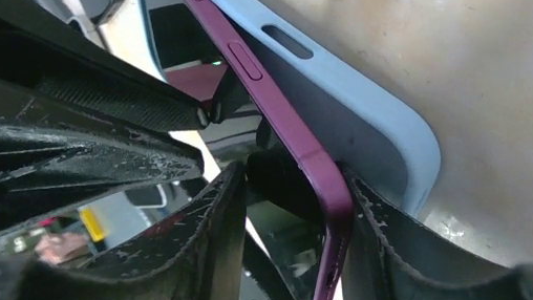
Where does the phone at (232, 95) sit laterally compared with the fingertips in cm? Roughly is fine. Use signs: + is right.
-2

How far forward is the phone at (232, 95), measured from the fingertips along where the gripper points in cm? Roughly is fine.
2

